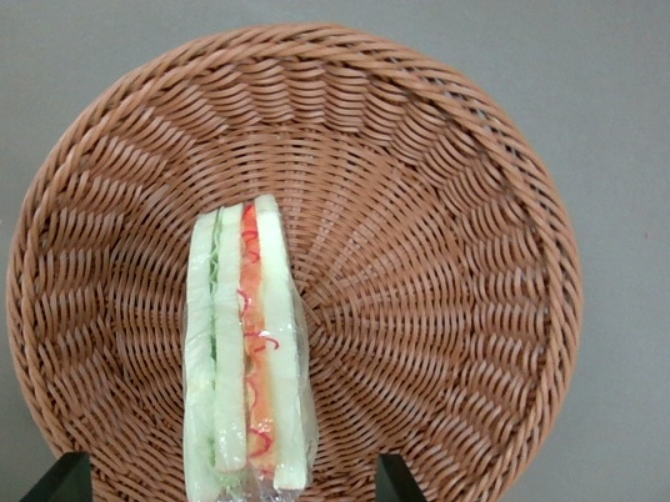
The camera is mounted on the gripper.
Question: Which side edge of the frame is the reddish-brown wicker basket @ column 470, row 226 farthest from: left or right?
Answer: left

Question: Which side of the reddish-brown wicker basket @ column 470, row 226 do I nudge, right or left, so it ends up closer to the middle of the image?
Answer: right

